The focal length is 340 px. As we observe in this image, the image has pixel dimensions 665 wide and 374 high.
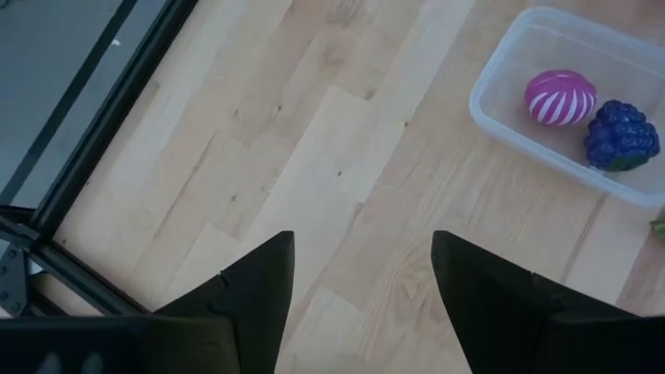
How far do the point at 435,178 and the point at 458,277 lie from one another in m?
0.255

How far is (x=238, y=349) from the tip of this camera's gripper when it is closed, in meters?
0.057

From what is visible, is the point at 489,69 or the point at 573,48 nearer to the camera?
the point at 489,69

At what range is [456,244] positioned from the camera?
0.092 metres

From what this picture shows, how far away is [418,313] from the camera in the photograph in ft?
1.030

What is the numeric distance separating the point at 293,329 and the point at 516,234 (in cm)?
23.2

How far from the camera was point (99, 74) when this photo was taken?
148.2 centimetres

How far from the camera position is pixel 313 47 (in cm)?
37.5

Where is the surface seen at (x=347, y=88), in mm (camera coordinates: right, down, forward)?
(13, -109, 361)

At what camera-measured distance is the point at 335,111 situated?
1.177 ft

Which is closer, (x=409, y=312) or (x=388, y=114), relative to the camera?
(x=409, y=312)

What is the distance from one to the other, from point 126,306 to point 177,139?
18.5 centimetres

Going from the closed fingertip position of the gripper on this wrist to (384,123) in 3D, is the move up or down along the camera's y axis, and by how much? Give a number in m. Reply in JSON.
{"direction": "up", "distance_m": 0.088}

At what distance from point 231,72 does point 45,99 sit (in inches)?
65.34

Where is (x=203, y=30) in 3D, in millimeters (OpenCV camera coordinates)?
(-158, -191, 400)

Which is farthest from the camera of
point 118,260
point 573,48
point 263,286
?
point 118,260

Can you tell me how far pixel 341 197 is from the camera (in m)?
0.343

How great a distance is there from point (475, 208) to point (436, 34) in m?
0.187

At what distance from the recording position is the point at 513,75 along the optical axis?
33.5cm

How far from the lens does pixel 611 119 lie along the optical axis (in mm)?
282

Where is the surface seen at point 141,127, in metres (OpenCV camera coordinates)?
(-0.227, -0.074, 0.392)

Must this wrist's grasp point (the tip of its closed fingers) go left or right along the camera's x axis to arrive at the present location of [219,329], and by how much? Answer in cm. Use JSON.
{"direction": "left", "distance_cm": 2.8}

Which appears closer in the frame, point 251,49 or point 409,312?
point 409,312

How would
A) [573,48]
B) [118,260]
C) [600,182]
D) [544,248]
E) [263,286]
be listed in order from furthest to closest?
[118,260]
[573,48]
[544,248]
[600,182]
[263,286]

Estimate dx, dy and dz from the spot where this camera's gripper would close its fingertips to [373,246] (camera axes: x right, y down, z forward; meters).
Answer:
(0.027, 0.036, 0.220)

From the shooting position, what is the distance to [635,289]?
29.0cm

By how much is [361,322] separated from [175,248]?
212 mm
